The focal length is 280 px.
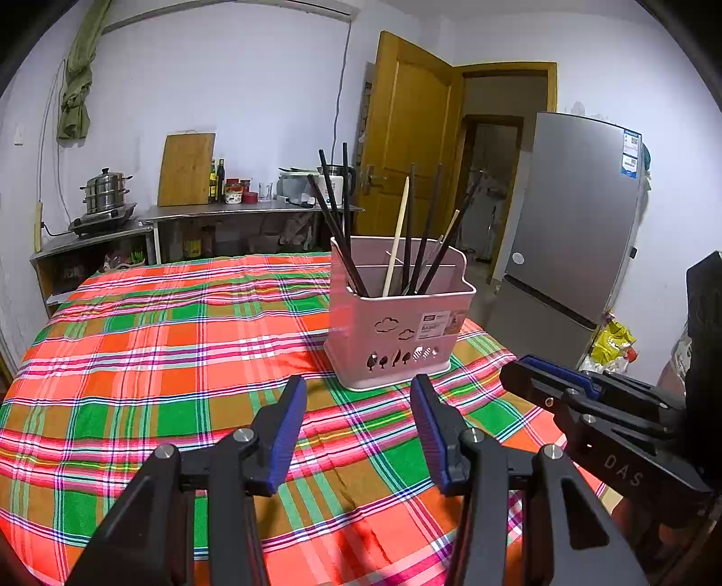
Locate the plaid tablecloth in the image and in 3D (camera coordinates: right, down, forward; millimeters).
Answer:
[157,360], at (-236, 60, 264)

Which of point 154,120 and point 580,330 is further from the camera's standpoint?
point 154,120

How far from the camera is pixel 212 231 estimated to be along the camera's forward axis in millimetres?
1397

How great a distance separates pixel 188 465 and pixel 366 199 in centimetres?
167.0

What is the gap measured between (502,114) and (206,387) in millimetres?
3454

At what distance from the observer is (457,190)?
3.095 metres

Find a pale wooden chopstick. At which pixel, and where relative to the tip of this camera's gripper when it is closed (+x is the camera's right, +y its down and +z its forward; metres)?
[397, 234], offset (0.042, -0.112, 0.146)

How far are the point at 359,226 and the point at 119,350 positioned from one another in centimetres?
151.9

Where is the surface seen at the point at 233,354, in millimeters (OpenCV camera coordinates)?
(-146, 53, 306)

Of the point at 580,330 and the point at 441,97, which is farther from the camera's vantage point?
the point at 441,97

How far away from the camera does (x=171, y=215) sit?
0.997m

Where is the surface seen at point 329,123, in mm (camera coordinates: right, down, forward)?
(-181, -1249, 1548)

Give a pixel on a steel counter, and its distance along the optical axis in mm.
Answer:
[253,209], 1222 mm

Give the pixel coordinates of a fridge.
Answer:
(572, 216)

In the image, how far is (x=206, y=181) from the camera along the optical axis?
1282mm

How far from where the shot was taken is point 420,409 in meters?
0.099

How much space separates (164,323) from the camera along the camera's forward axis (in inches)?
12.62

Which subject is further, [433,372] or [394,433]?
[433,372]

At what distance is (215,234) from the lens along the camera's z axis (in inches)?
55.73

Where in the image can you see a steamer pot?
(106, 191)

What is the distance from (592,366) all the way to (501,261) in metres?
2.195

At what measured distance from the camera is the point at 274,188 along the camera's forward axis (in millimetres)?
1559

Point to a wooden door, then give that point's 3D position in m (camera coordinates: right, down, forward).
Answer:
[406,135], at (0.315, -1.108, 1.498)
